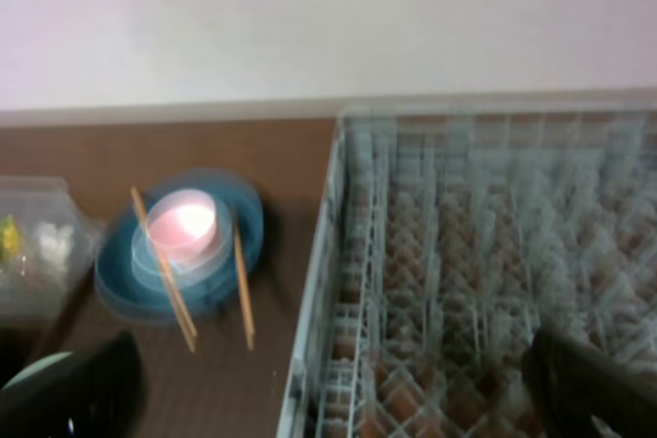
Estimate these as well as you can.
If a level laser beam moves downward across the image from its top, which of the pink-white cup at (x=181, y=217) or the wooden chopstick at (x=177, y=302) does it cross first?

The pink-white cup

If the pink-white cup at (x=181, y=217) were moved to the opposite side of the gripper, would it then be to the left of the gripper from the camera's view?

No

